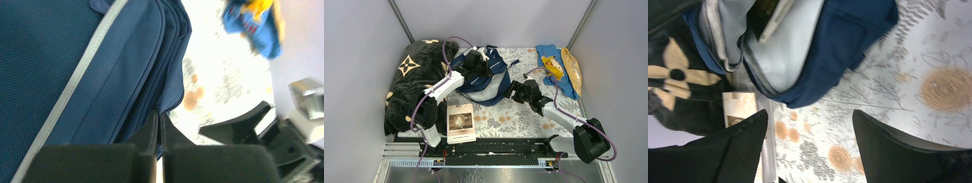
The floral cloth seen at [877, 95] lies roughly 0.111 m from the fingertips.
